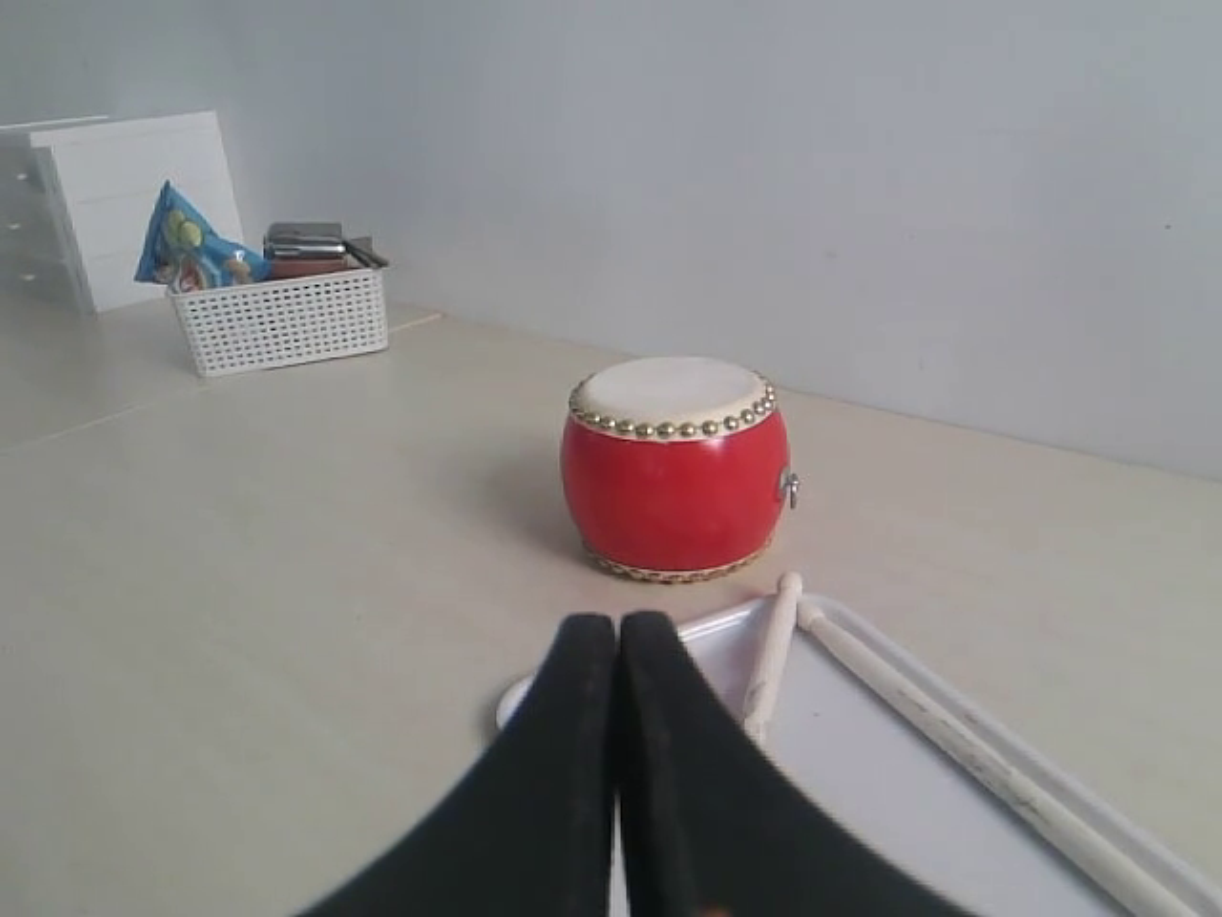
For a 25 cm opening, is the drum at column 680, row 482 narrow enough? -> yes
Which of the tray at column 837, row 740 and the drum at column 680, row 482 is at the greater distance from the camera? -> the drum
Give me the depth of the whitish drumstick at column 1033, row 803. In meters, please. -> 0.375 m
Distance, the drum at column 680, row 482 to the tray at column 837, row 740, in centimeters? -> 15.7 cm
